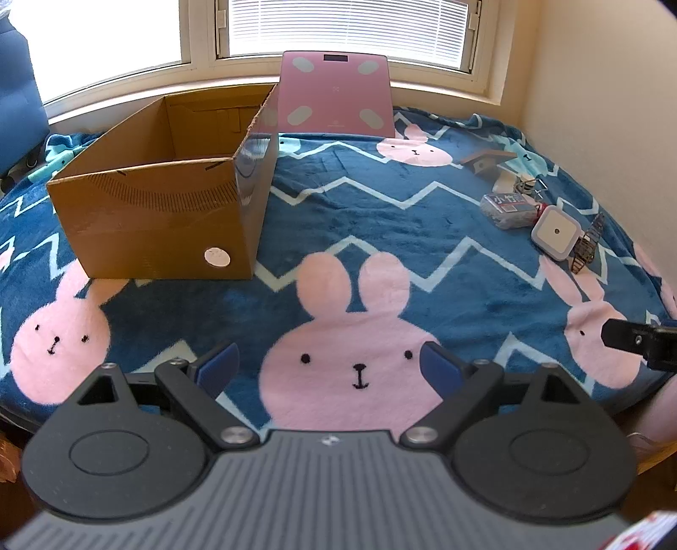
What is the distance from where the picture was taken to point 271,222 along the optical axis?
383 millimetres

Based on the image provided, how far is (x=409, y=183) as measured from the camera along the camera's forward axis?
0.479m

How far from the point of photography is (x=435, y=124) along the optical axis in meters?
0.677

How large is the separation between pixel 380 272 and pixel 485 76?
77.0cm

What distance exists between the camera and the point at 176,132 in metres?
0.498

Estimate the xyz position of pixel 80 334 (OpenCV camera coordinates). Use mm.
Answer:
(-250, 67, 239)

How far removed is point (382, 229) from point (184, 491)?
1.188ft

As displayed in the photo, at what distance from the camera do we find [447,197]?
45.4 centimetres

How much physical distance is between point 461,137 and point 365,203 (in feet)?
1.372

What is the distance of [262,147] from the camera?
34.0 centimetres

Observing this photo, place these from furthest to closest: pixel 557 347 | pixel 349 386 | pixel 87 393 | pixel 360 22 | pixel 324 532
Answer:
pixel 360 22 > pixel 557 347 > pixel 349 386 > pixel 87 393 > pixel 324 532

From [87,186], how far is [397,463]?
0.304 metres

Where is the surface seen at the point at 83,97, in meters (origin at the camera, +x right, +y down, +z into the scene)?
(-0.762, -0.528, 0.646)

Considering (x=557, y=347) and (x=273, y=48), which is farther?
(x=273, y=48)

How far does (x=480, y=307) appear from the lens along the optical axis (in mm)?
293

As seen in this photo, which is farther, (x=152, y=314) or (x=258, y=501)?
(x=152, y=314)

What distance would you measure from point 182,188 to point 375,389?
22.1 cm

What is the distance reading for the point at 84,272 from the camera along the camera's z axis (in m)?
0.301

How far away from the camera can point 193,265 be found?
0.291m

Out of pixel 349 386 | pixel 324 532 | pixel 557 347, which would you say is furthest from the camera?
pixel 557 347

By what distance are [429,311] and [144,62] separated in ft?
3.143

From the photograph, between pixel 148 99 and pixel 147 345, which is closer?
pixel 147 345

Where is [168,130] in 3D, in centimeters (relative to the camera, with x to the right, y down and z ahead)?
(-29.4, -25.0, 48.4)
